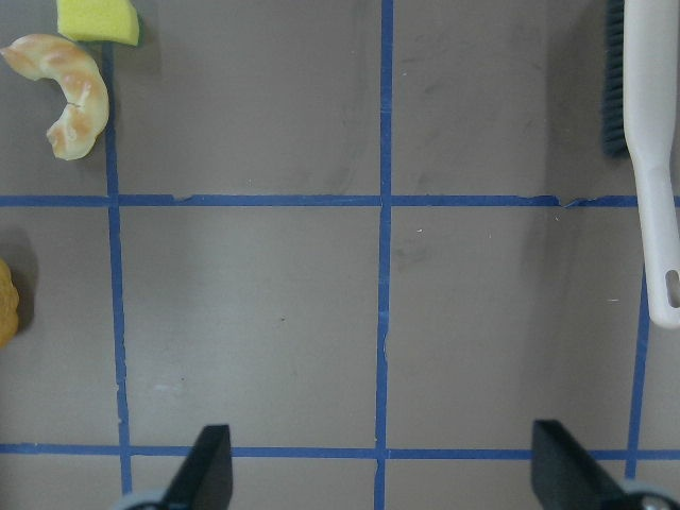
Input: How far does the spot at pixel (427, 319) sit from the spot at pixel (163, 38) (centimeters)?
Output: I get 34.2 centimeters.
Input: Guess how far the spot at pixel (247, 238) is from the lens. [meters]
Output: The camera is 0.445 meters from the spot at pixel (247, 238).
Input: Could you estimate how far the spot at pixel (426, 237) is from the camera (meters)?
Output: Its depth is about 0.443 meters.
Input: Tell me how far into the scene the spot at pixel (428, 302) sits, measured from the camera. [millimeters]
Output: The depth is 450 millimeters.
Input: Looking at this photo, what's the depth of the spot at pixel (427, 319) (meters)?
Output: Its depth is about 0.452 meters.
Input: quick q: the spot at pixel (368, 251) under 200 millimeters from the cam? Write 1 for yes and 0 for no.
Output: 0
